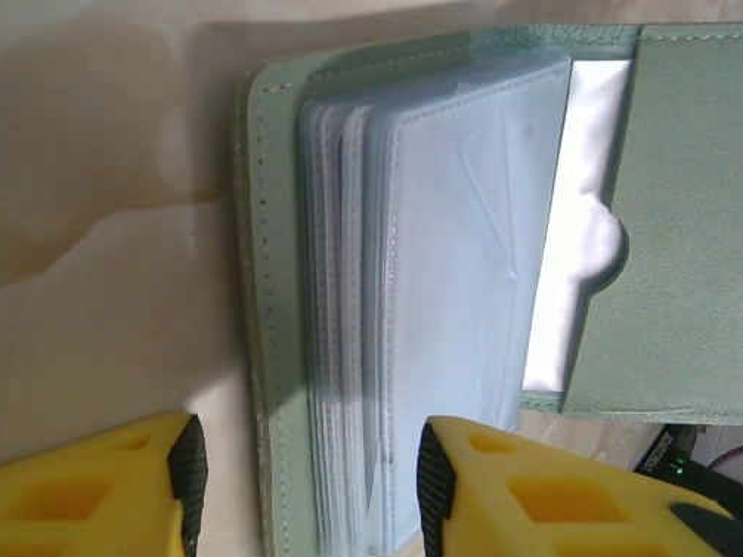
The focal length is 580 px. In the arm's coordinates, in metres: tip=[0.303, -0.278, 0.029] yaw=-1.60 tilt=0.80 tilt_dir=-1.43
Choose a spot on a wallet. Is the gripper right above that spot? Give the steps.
Wallet: at (587, 268)
Where the gripper would land: (291, 428)
Error right in the picture ≈ 0.074 m
Error up in the picture ≈ 0.012 m
Picture right, in the arm's axes = (cos(yaw), sin(yaw)) = (cos(-1.60), sin(-1.60)) = (-0.029, -1.000)
Picture up, in the arm's axes = (-sin(yaw), cos(yaw)) = (1.000, -0.029)
Move = error right × picture right + error up × picture up = 0.074 × (-0.029, -1.000) + 0.012 × (1.000, -0.029) = (0.010, -0.074) m
Target = tip + move = (0.303, -0.278) + (0.010, -0.074) = (0.313, -0.352) m
Length of the move = √(0.010² + (-0.074)²) = 0.075 m
Lined up (within 0.02 m)? 0.075 ≥ 0.02, so no
